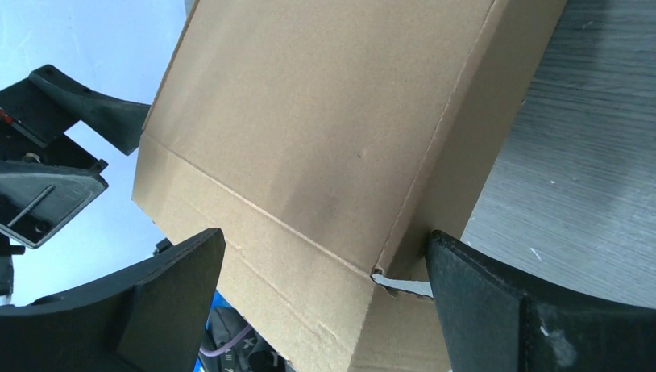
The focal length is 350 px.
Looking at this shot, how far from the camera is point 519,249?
23.5cm

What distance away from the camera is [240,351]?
0.624 m

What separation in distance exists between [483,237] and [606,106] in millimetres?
114

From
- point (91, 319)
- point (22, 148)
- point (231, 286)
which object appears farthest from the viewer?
point (22, 148)

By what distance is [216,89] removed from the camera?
0.230m

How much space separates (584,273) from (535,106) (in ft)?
0.342

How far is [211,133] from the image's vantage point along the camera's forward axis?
223 millimetres

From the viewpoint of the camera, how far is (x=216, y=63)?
23.7 cm

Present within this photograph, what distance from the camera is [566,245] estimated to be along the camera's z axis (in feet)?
0.692

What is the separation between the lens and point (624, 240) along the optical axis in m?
0.186

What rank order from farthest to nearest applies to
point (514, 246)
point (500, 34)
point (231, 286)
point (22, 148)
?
point (22, 148)
point (514, 246)
point (231, 286)
point (500, 34)

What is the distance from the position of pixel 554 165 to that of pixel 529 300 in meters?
0.167

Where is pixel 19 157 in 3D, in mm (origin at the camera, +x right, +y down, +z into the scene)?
(-255, -23, 286)

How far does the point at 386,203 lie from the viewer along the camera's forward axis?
0.134 metres

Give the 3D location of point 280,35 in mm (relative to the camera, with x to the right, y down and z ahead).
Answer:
(-27, -84, 196)

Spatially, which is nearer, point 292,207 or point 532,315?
point 532,315

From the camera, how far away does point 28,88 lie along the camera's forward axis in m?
0.301

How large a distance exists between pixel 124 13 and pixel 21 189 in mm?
530

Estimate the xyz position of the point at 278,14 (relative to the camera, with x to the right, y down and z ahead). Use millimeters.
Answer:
(-29, -98, 202)

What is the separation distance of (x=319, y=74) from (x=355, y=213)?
0.072m

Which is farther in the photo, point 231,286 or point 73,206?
point 73,206

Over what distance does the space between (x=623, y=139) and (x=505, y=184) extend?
0.224ft

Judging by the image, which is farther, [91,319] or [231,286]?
[231,286]
